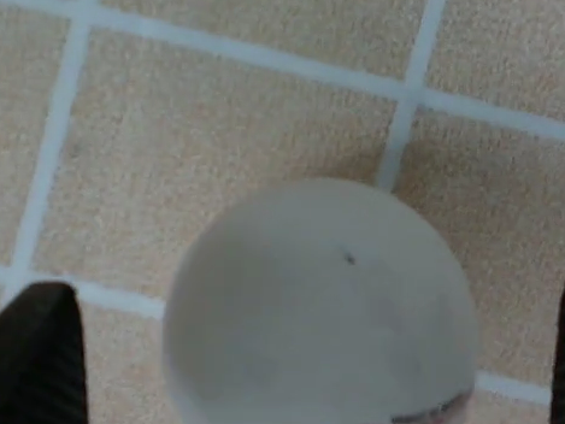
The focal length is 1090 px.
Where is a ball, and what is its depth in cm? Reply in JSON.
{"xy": [318, 328], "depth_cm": 12.2}
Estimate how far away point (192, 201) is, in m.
0.157
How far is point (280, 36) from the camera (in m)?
0.155
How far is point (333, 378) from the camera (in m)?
0.121
